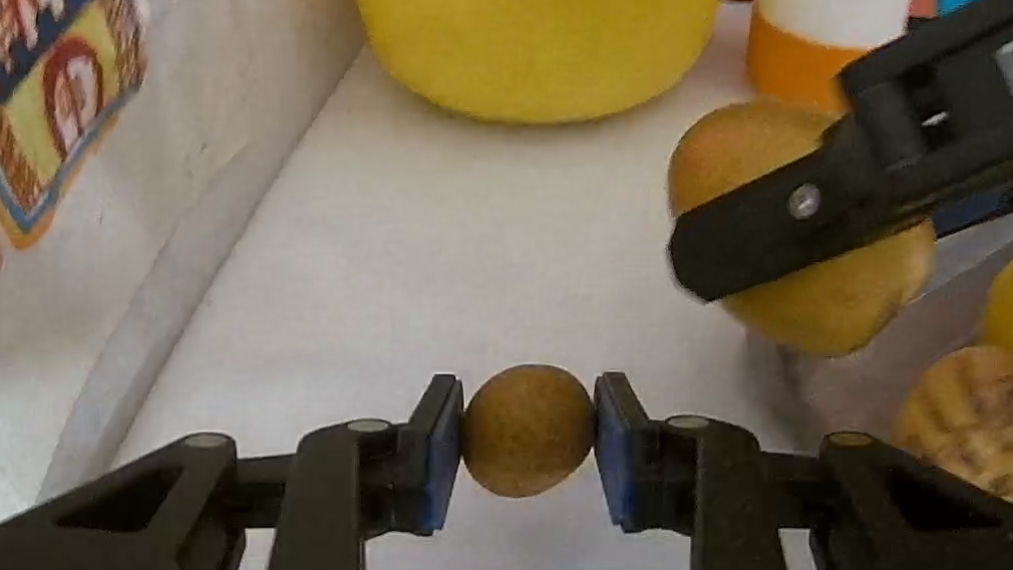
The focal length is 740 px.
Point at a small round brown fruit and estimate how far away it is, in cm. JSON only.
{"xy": [529, 420], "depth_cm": 13.2}
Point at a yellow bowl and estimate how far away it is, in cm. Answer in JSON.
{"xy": [568, 40], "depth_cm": 27.4}
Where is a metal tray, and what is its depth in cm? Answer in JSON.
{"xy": [935, 325], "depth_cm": 23.1}
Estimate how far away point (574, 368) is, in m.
0.22
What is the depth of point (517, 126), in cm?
32.9
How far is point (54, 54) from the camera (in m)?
0.15
